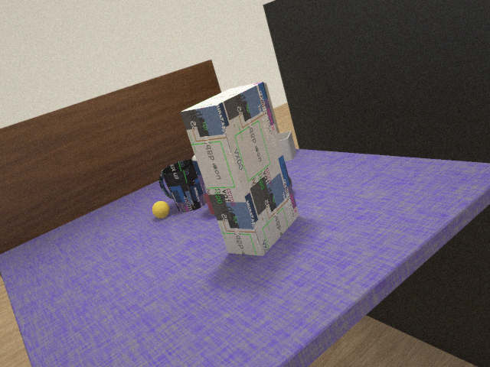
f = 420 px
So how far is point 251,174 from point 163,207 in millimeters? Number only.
358

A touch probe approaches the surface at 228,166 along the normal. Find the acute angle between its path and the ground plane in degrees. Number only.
0

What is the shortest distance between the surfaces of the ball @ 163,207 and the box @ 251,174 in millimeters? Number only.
258

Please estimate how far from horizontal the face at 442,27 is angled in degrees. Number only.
90

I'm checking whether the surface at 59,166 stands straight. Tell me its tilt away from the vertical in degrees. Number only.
0

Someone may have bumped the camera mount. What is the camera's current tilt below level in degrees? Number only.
19

